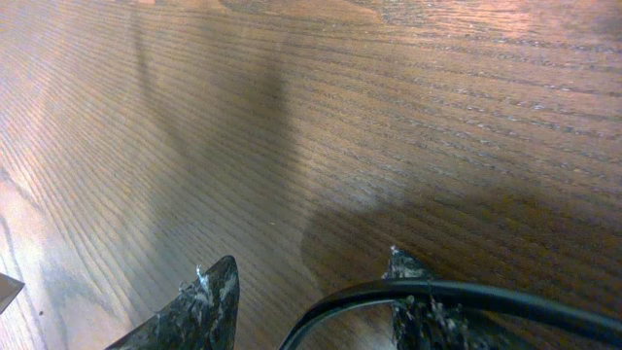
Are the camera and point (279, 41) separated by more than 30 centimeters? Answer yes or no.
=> no
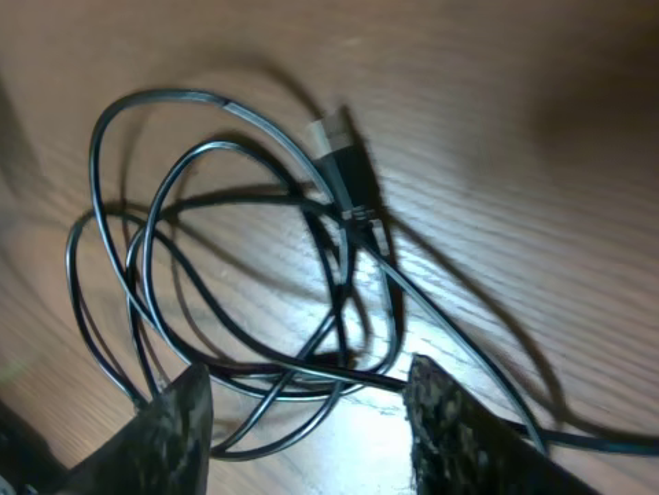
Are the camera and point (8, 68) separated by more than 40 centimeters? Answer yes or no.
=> no
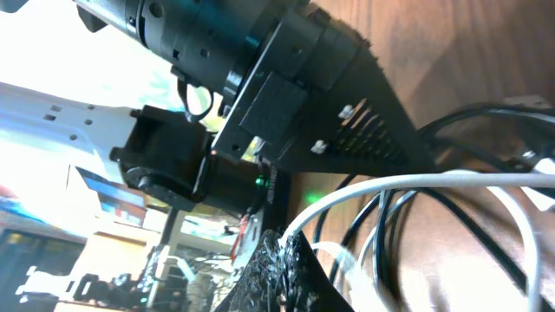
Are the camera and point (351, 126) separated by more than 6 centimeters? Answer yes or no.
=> yes
